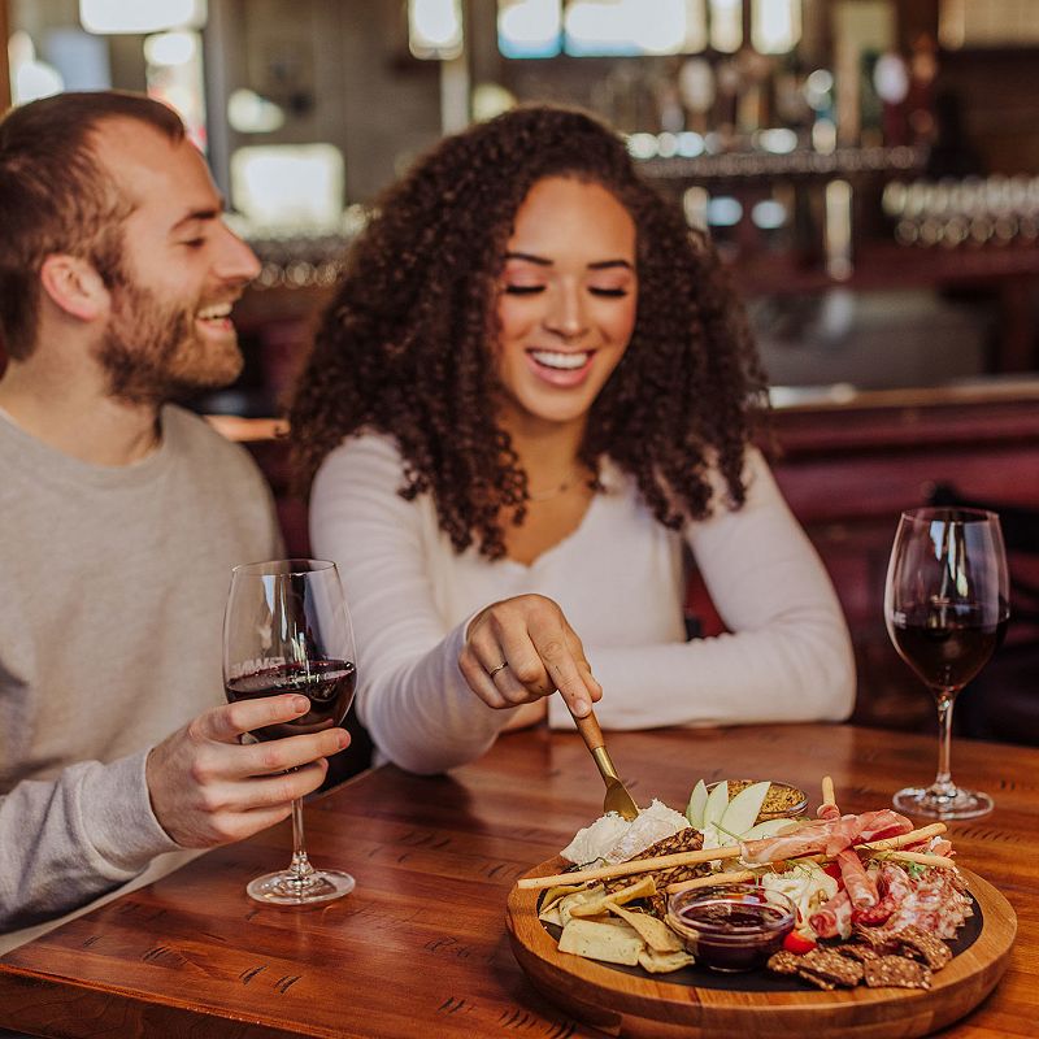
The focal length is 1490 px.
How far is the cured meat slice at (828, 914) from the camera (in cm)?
97.9
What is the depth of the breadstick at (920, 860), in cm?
103.7
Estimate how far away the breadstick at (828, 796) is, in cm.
117.4
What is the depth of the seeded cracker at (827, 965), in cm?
92.9
